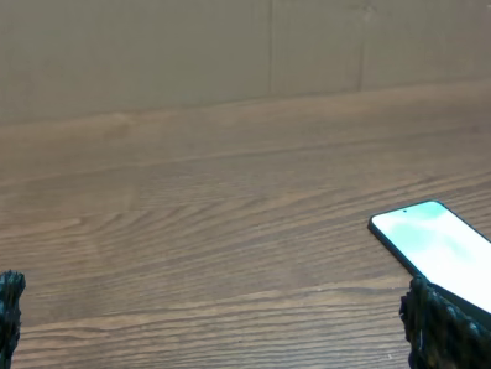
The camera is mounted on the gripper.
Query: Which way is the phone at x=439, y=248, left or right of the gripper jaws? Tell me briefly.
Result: The phone at x=439, y=248 is positioned to the gripper's right.
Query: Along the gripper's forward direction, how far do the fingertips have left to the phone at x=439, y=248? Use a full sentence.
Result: The forward distance from the fingertips along the tool axis to the phone at x=439, y=248 is 18.8 cm.
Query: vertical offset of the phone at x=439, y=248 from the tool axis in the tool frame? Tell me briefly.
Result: Move the gripper 13.6 cm down.
